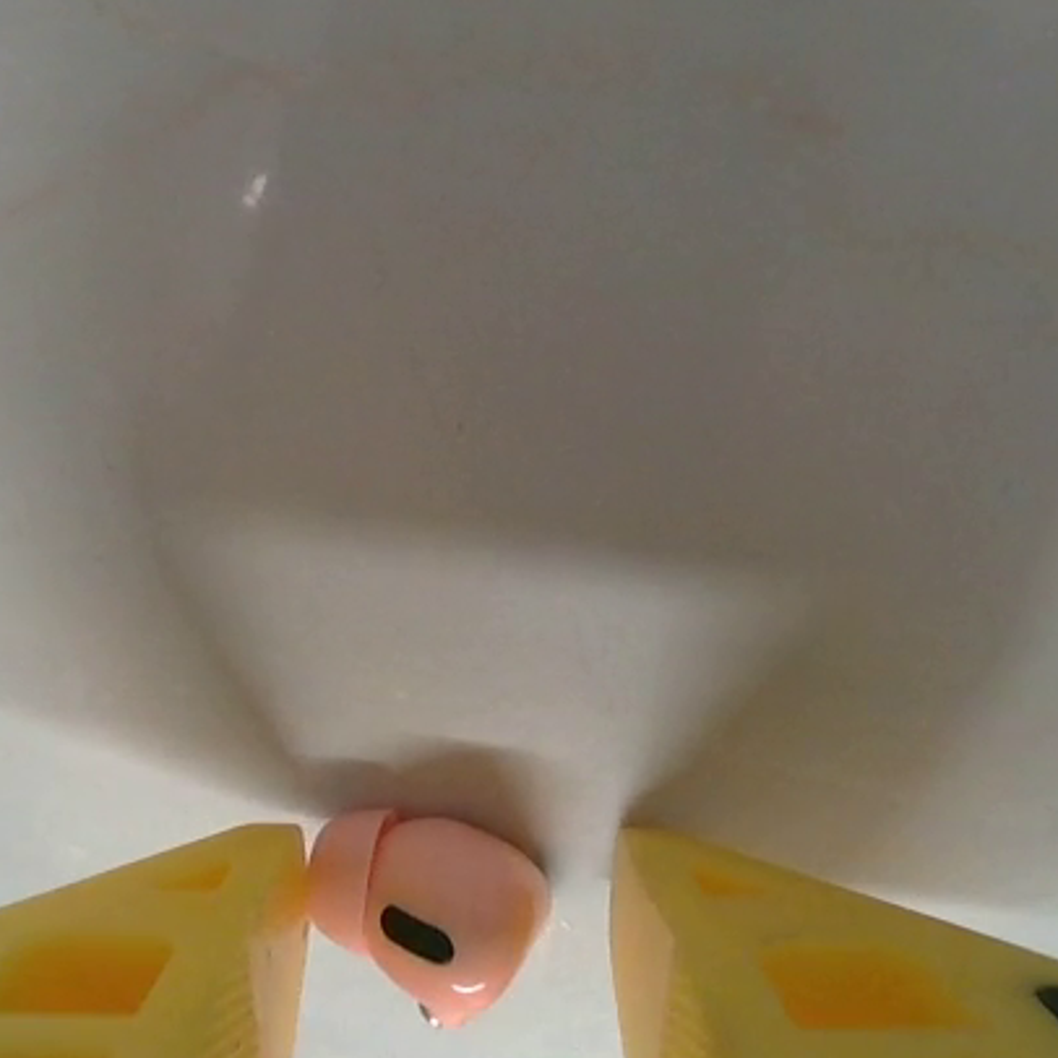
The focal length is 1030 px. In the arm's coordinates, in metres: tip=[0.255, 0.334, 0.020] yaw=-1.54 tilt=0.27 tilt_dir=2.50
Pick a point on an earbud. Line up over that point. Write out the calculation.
Earbud: at (431, 897)
Spot straight below the gripper: (460, 875)
Offset right in the picture ≈ -0.001 m
Offset up in the picture ≈ 0.006 m (as if seen from straight overhead; perspective puts the point's pixel below the landing spot)
Picture right, in the arm's axes = (cos(yaw), sin(yaw)) = (cos(-1.54), sin(-1.54)) = (0.031, -1.000)
Picture up, in the arm's axes = (-sin(yaw), cos(yaw)) = (1.000, 0.031)
Move = offset right · picture right + offset up · picture up = -0.001 · (0.031, -1.000) + 0.006 · (1.000, 0.031) = (0.006, 0.001) m
Goal = tip + move = (0.255, 0.334) + (0.006, 0.001) = (0.261, 0.335) m
Length of the move = √(0.006² + 0.001²) = 0.006 m
Lined up before moving (within 0.02 m)? 0.006 < 0.02, so yes
